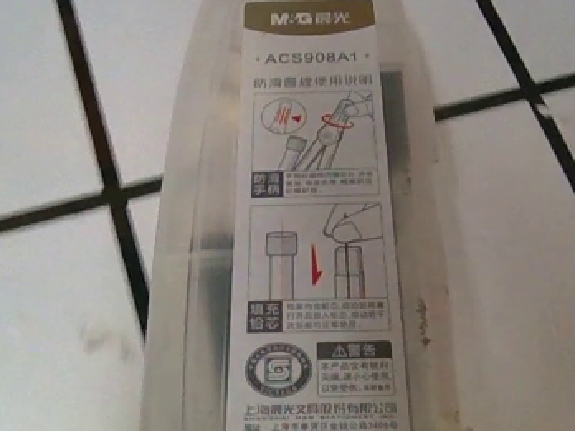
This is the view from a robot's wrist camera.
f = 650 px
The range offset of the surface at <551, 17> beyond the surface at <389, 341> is 3 in.
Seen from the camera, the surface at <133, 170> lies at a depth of 6 in.
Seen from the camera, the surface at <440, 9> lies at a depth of 7 in.
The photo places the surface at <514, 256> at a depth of 6 in.
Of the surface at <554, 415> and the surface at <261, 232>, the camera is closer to the surface at <261, 232>.
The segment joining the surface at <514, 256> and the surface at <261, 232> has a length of 3 in.
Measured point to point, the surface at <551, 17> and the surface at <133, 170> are 4 in apart.
